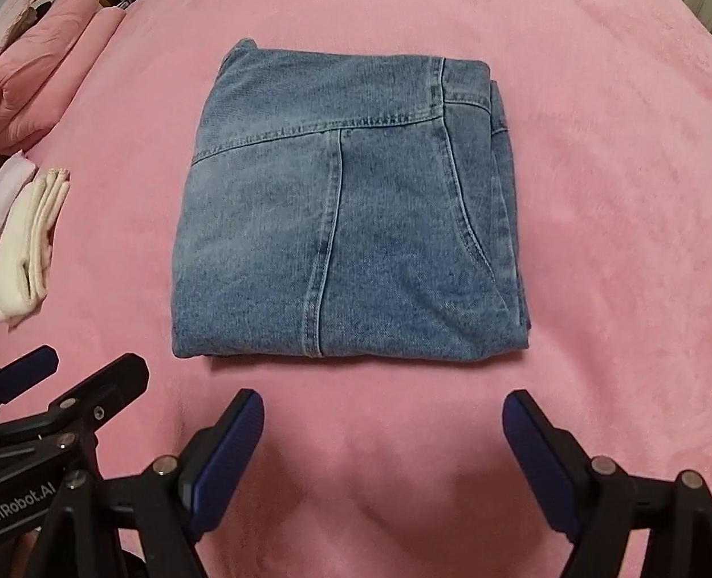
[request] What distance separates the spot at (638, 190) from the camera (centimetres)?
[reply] 20.0 centimeters.
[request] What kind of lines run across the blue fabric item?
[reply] It has raised seams with visible stitching running along them.
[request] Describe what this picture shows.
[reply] A folded blue denim garment lies on a soft pink cover, with black gripper jaws with dark blue pads in the foreground and other folded cloth at the left edge.
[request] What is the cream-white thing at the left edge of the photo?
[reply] It appears to be a folded piece of cloth or clothing.
